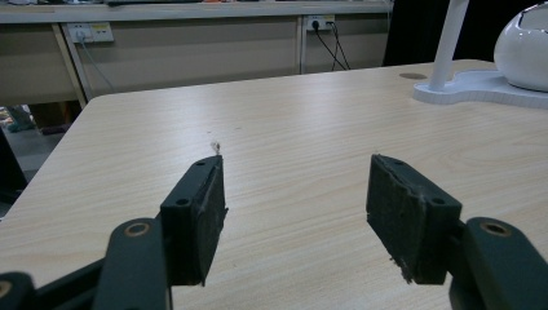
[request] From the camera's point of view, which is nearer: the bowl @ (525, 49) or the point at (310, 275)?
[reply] the point at (310, 275)
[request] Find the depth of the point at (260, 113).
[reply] 35.7 centimetres
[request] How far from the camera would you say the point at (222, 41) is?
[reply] 150.6 centimetres
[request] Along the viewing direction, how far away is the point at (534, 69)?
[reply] 36.9 centimetres
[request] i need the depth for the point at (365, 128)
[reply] 31.9 centimetres
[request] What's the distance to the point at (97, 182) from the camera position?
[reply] 22.5 centimetres
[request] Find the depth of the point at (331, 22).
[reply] 161.5 centimetres
